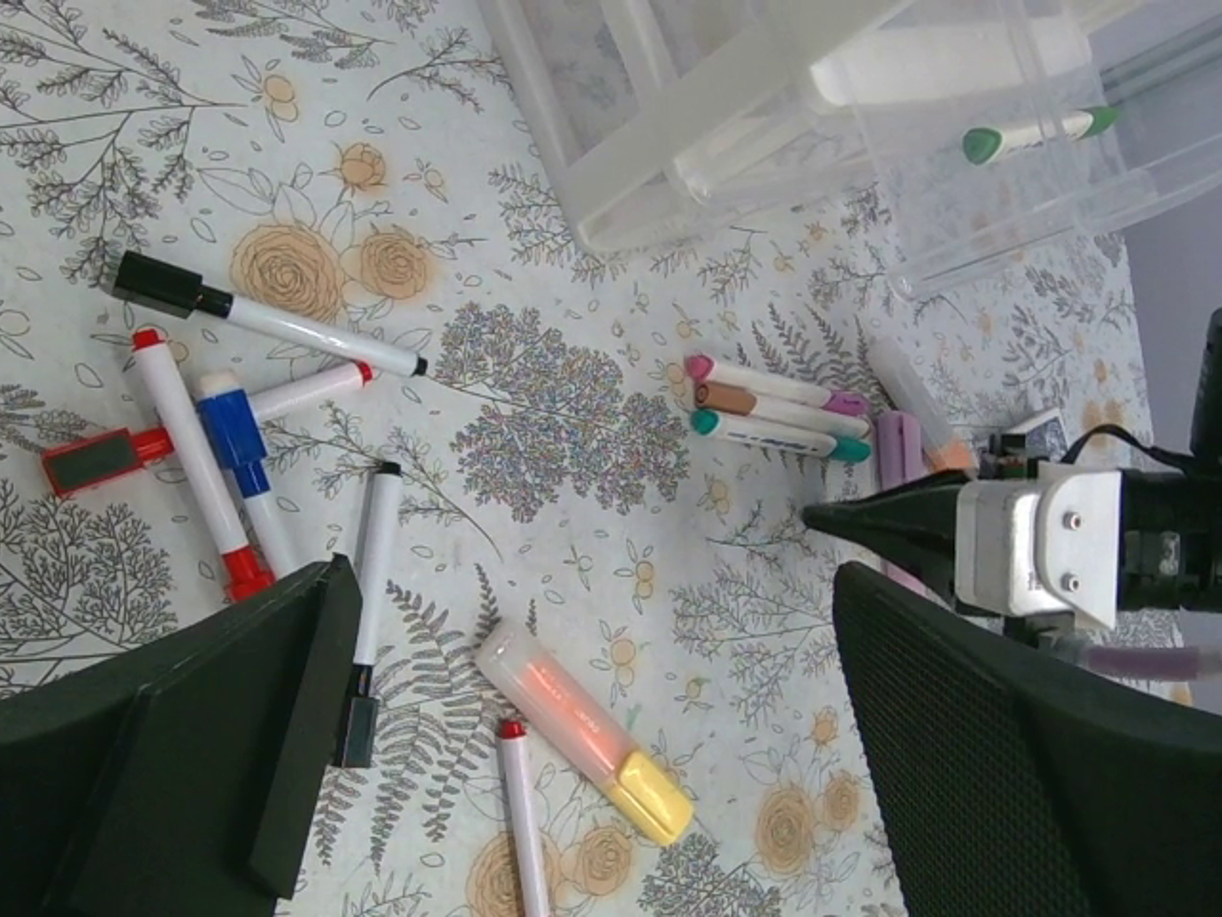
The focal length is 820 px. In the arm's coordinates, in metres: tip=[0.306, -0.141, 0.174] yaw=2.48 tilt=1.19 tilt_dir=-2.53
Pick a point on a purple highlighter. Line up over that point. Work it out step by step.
Purple highlighter: at (707, 371)
Going straight down, the gripper lands at: (313, 606)
Gap right in the image ≈ 0.173 m
Gap up in the image ≈ 0.116 m
Image right, in the arm's axes = (cos(yaw), sin(yaw)) = (cos(2.48), sin(2.48)) = (-0.789, 0.614)
Image up, in the arm's axes = (-sin(yaw), cos(yaw)) = (-0.614, -0.789)
Move = gap right * image right + gap up * image up = 0.173 * (-0.789, 0.614) + 0.116 * (-0.614, -0.789) = (-0.208, 0.015) m
Target = tip + move = (0.306, -0.141) + (-0.208, 0.015) = (0.098, -0.126) m
Distance to move = sqrt((-0.208)^2 + 0.015^2) = 0.209 m
Lined up before moving (within 0.02 m)? 0.209 >= 0.02, so no
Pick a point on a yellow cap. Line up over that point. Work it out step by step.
Yellow cap: at (646, 793)
Going straight down, the gripper lands at: (313, 606)
Gap right in the image ≈ 0.131 m
Gap up in the image ≈ -0.070 m
Image right, in the arm's axes = (cos(yaw), sin(yaw)) = (cos(2.48), sin(2.48)) = (-0.789, 0.614)
Image up, in the arm's axes = (-sin(yaw), cos(yaw)) = (-0.614, -0.789)
Move = gap right * image right + gap up * image up = 0.131 * (-0.789, 0.614) + (-0.070) * (-0.614, -0.789) = (-0.060, 0.136) m
Target = tip + move = (0.306, -0.141) + (-0.060, 0.136) = (0.246, -0.005) m
Distance to move = sqrt((-0.060)^2 + 0.136^2) = 0.149 m
Lined up before moving (within 0.02 m)? 0.149 >= 0.02, so no
